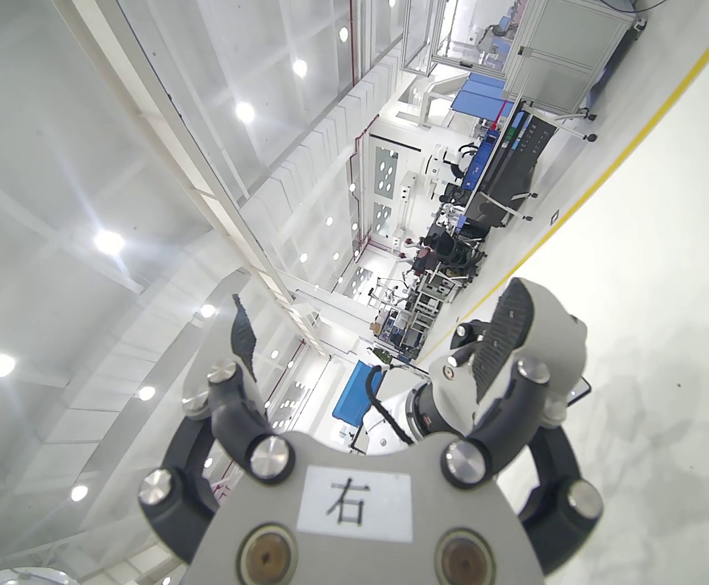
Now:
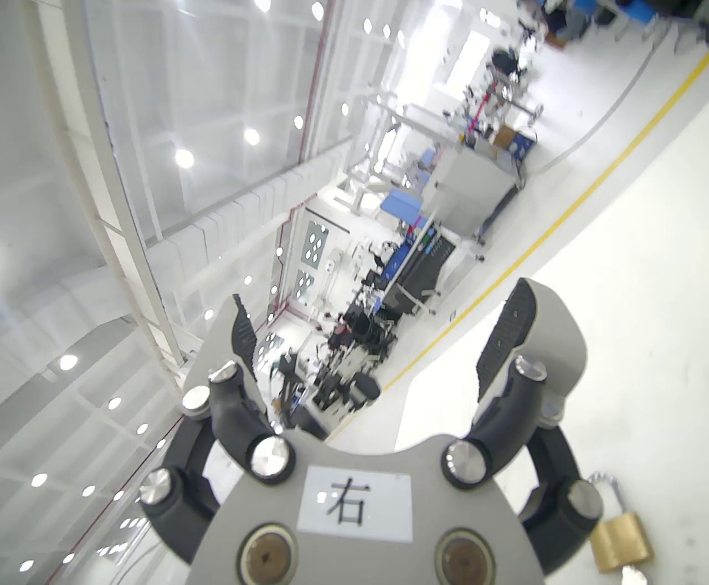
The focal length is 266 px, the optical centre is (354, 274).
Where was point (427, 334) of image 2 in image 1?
[524, 245]
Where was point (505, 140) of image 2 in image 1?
out of view
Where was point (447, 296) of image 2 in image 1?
[546, 195]
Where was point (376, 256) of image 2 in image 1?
[453, 165]
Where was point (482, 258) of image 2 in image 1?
[593, 137]
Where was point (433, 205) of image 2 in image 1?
[520, 80]
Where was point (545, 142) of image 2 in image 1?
out of view
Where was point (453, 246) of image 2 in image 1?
[552, 128]
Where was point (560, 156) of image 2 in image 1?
out of view
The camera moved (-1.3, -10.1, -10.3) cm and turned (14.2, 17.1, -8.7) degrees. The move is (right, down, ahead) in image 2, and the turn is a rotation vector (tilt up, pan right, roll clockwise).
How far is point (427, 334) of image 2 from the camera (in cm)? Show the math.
In image 1: (524, 245)
Lens distortion: small
With the camera's turn undone = (524, 245) rotated by (-14.2, -17.1, 8.7) degrees = (427, 329)
Shift in y = 329 - 334 = -5 px, too small to triangulate
Depth: about 342.2 cm
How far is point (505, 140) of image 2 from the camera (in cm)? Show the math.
In image 1: out of view, so can't triangulate
Depth: about 320.8 cm
